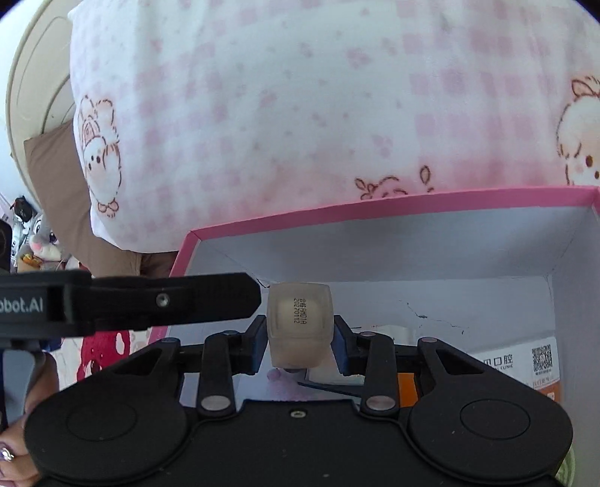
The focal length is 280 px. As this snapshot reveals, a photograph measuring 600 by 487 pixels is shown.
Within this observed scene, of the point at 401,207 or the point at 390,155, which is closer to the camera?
the point at 401,207

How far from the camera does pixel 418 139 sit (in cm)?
16.1

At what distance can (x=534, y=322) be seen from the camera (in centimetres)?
14.6

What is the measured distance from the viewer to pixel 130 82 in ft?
0.613

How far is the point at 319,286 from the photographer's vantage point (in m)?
0.136

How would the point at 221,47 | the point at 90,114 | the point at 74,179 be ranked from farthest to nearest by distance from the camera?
the point at 74,179, the point at 90,114, the point at 221,47

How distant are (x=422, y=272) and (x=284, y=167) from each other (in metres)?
0.134

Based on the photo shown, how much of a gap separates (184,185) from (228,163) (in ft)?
0.171

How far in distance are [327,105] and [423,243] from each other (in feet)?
0.379

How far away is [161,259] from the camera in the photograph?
1.161ft

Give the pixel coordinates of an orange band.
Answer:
[555, 390]

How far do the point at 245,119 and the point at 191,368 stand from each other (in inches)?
7.35

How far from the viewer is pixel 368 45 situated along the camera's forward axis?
0.141 metres

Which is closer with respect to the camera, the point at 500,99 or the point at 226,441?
the point at 226,441

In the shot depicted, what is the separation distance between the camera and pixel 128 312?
0.076 metres

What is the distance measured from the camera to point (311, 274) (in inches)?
9.67

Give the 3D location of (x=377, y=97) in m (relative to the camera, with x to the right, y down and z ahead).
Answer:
(0.054, -0.109, 0.160)

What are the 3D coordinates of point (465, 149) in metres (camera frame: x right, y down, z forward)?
(0.108, -0.071, 0.146)
